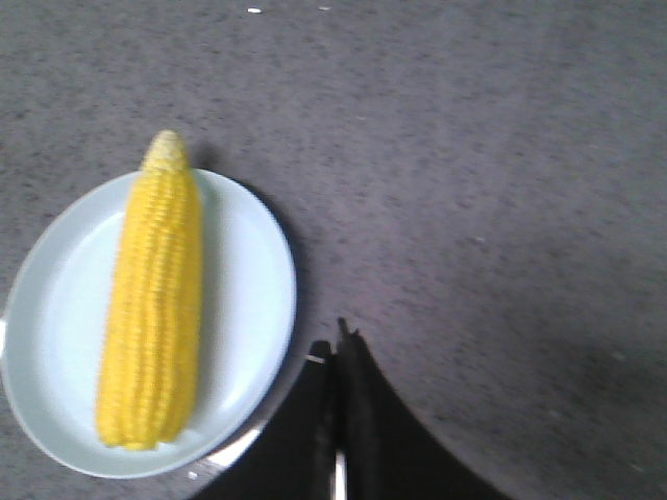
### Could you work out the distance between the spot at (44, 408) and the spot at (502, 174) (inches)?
around 12.0in

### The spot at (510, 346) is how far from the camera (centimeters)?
around 27.9cm

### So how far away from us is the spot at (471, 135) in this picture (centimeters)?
around 31.9cm

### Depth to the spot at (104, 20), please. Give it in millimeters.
around 405mm

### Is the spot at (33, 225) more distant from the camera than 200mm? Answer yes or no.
yes

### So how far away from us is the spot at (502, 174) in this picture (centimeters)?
around 30.8cm

